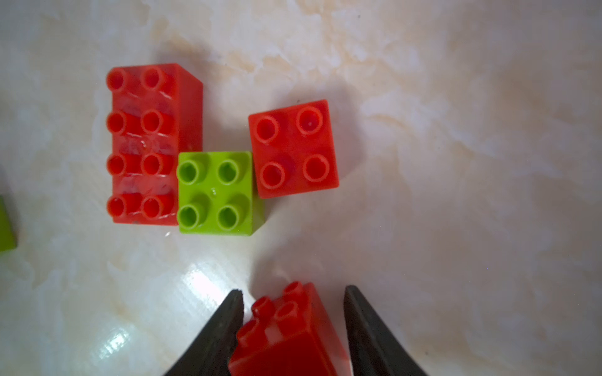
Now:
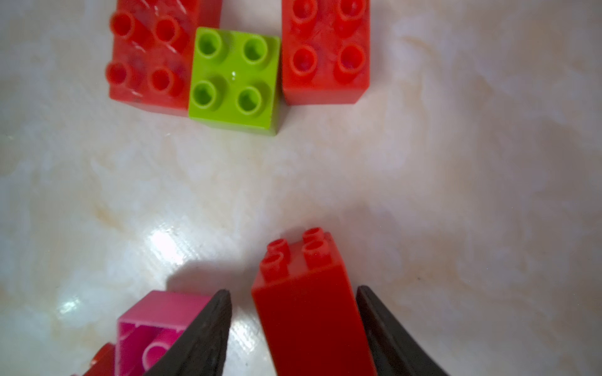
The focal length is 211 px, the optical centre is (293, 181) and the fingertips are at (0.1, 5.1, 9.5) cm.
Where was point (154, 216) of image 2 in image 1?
[164, 310]
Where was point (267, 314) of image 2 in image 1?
out of view
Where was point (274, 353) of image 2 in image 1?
out of view
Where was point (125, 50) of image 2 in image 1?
[122, 183]
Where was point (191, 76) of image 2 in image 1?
[178, 196]
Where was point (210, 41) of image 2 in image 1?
[189, 168]
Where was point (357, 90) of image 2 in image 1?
[328, 189]
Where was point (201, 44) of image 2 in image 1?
[181, 172]
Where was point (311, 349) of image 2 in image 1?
out of view
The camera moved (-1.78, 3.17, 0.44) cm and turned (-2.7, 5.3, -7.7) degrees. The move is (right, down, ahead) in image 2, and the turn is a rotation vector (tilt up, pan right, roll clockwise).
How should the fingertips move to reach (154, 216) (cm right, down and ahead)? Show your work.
Match in image 1: (164, 310)
Lens distortion: small, but non-square pixels can throw off triangulation
Depth by eye: about 10.2 cm
Right of the camera = (x - centre x) * depth / focal length = (154 - 293) * 10.2 / 211 = -6.7 cm
Down from the camera = (y - centre y) * depth / focal length = (216 - 181) * 10.2 / 211 = 1.7 cm
Offset = (right, down, depth) - fingertips = (-6.7, 1.7, 10.2) - (0.1, 5.1, 9.5) = (-6.8, -3.4, 0.7) cm
Would closing now pinch that exact spot? no
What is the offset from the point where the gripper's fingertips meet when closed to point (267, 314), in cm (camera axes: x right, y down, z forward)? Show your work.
Match in image 1: out of view, so can't triangulate
Depth by eye: about 7.6 cm
Right of the camera: about -0.9 cm
Down from the camera: about 4.5 cm
Offset = (right, down, depth) - fingertips = (-0.9, 4.5, 7.6) - (0.1, 5.1, 9.5) = (-1.0, -0.6, -1.9) cm
Would closing now pinch that exact spot? maybe
